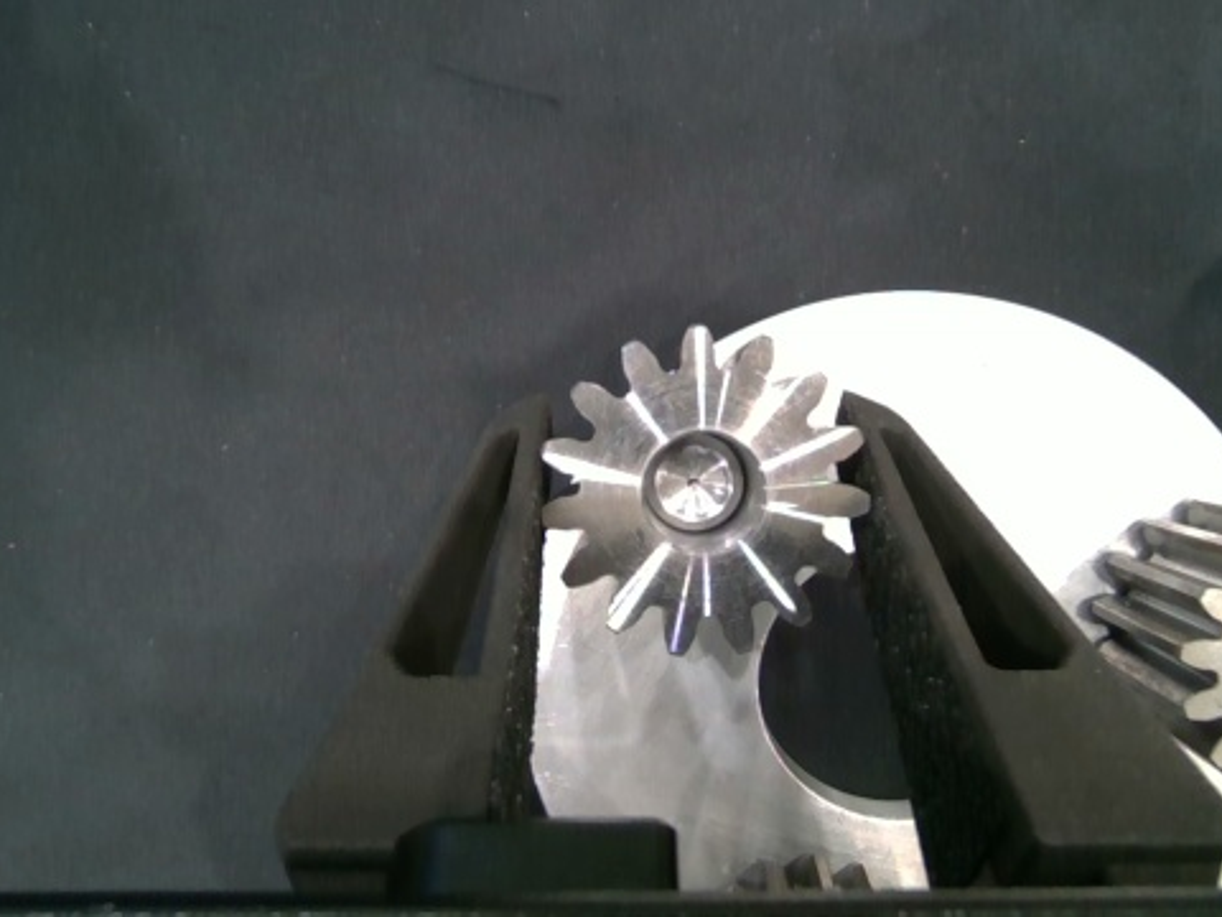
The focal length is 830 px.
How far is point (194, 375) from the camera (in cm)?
16.4
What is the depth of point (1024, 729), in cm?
7.1
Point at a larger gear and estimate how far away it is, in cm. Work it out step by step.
Pixel: (709, 497)
Edge pixels: (698, 327), (710, 617)
Span in pixels = √((710 - 698)² + (617 - 327)²) = 290 px
True span ≈ 3.7 cm
Depth = focal length × true span / span in pixels = 830 × 3.7 / 290 = 10.6 cm
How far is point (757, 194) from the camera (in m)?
0.155
